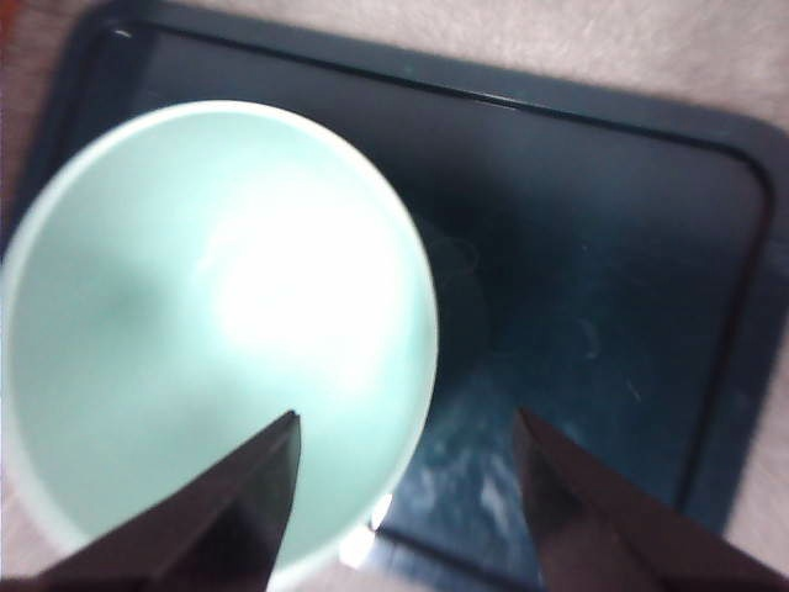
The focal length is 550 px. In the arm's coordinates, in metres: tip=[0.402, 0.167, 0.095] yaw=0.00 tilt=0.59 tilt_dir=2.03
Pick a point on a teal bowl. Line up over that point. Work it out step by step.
Teal bowl: pixel (217, 271)
Where the gripper would land: (410, 427)
Offset right in the picture ~ -0.082 m
Offset up in the picture ~ 0.046 m
Picture right, in the arm's axes = (cos(yaw), sin(yaw)) = (cos(0.00), sin(0.00)) = (1.000, 0.000)
Picture up, in the arm's axes = (-sin(yaw), cos(yaw)) = (0.000, 1.000)
Move = offset right * picture right + offset up * picture up = -0.082 * (1.000, 0.000) + 0.046 * (0.000, 1.000) = (-0.082, 0.046) m
New position = tip + move = (0.402, 0.167) + (-0.082, 0.046) = (0.320, 0.213) m
Length of the move = sqrt((-0.082)**2 + 0.046**2) = 0.094 m
Lined up before the move (within 0.02 m)? 0.094 >= 0.02, so no
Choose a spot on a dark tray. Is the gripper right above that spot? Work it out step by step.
Dark tray: pixel (604, 227)
Where the gripper would land: (410, 427)
Offset right in the picture ~ 0.047 m
Offset up in the picture ~ 0.057 m
Picture right, in the arm's axes = (cos(yaw), sin(yaw)) = (cos(0.00), sin(0.00)) = (1.000, 0.000)
Picture up, in the arm's axes = (-sin(yaw), cos(yaw)) = (0.000, 1.000)
Move = offset right * picture right + offset up * picture up = 0.047 * (1.000, 0.000) + 0.057 * (0.000, 1.000) = (0.047, 0.057) m
New position = tip + move = (0.402, 0.167) + (0.047, 0.057) = (0.449, 0.224) m
Length of the move = sqrt(0.047**2 + 0.057**2) = 0.074 m
Lined up (within 0.02 m)? 0.074 >= 0.02, so no
